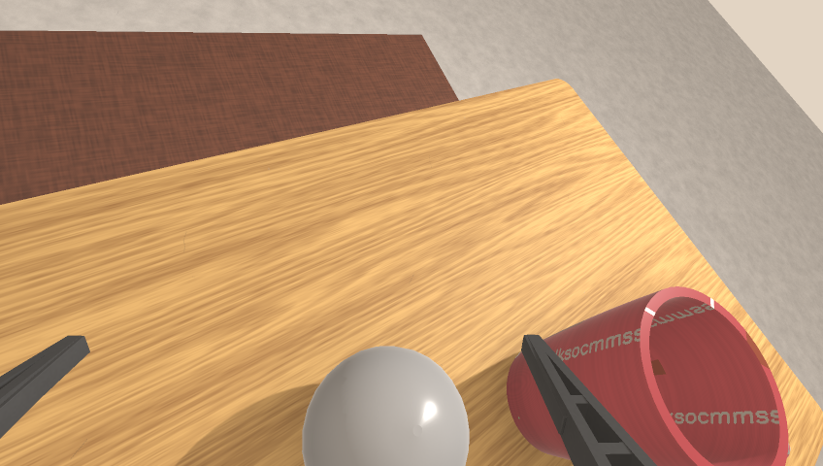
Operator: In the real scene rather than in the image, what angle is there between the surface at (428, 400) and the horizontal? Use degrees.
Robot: 22°
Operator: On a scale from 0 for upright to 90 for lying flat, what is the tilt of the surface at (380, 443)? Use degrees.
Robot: 67°
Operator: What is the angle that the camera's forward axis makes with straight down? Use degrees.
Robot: 34°
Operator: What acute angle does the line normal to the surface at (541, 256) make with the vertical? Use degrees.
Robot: 0°
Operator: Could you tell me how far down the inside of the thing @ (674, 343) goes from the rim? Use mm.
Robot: 91 millimetres
